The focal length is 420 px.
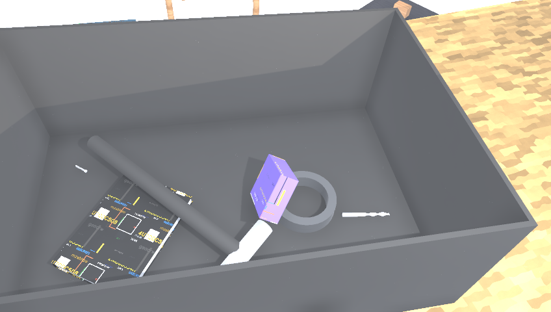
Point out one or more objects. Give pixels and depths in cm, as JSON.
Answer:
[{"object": "hammer", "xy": [183, 208], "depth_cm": 62.3}, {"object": "box", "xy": [273, 188], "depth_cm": 58.3}]

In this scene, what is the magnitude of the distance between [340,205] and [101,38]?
0.446m

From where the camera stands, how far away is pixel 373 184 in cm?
71.7

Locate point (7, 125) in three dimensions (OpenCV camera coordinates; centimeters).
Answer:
(-37.5, -4.3, 58.7)

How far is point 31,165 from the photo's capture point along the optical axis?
2.140 ft

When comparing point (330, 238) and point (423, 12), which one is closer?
point (330, 238)

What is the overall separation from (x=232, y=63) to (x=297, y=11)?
5.419 ft

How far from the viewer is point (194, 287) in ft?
1.286

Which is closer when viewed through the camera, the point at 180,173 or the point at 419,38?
the point at 180,173

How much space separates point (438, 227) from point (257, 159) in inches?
12.32

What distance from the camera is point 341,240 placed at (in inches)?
25.39

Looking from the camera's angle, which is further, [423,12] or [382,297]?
[423,12]

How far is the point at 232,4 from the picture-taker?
2217mm

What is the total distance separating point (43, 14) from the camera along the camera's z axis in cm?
206.6

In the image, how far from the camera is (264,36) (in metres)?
0.660

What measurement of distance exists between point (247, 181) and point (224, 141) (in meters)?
0.098

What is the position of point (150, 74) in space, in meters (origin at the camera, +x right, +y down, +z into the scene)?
(-0.202, -0.132, 0.678)

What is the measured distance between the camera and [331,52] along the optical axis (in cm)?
71.0
